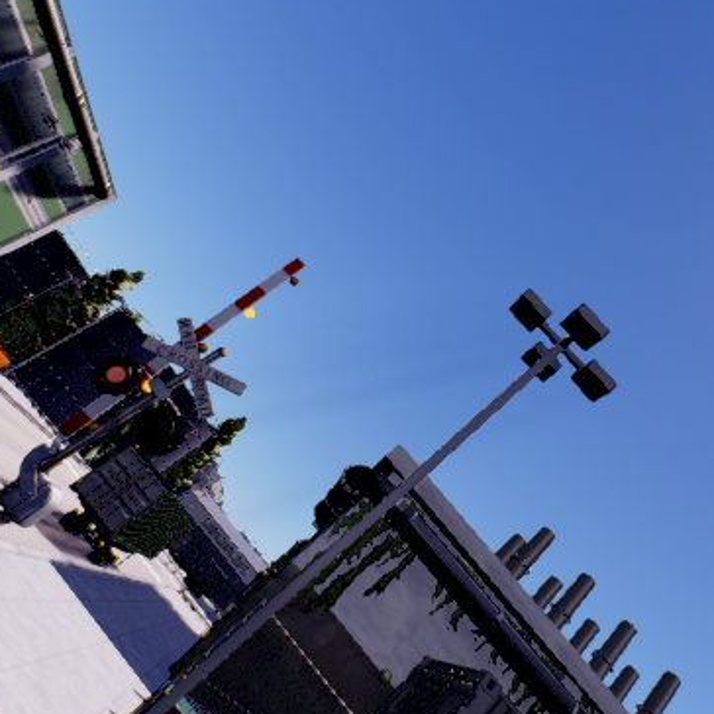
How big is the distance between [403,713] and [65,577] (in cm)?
1291

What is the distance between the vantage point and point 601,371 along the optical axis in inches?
437

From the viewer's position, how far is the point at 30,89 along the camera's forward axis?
43.3 meters

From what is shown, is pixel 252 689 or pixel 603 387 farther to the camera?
pixel 252 689

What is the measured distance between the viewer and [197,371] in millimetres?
11890

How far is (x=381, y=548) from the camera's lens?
23936 millimetres

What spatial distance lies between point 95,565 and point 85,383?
49903 mm

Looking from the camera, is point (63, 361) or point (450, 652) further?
point (63, 361)

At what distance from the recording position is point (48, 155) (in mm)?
48459

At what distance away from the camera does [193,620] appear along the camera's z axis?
44991mm

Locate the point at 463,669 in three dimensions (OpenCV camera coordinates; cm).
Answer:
(128, 361, 716)

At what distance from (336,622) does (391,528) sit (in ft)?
12.4

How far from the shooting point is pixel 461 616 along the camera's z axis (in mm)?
23599

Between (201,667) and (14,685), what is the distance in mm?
2580

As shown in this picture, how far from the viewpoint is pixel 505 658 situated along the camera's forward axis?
2210cm

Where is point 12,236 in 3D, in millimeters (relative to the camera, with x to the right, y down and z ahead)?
(-26402, -9485, 53494)

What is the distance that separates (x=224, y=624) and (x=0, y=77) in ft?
118

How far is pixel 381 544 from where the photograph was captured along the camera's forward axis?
78.8 feet

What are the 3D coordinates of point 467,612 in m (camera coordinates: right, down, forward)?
(4.16, 9.26, 22.44)

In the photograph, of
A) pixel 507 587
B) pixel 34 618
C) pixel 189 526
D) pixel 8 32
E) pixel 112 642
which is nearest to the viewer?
pixel 34 618

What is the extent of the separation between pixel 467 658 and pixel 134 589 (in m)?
14.6

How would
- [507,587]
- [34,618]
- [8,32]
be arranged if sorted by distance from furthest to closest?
[8,32] → [507,587] → [34,618]

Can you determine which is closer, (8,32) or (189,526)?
(189,526)
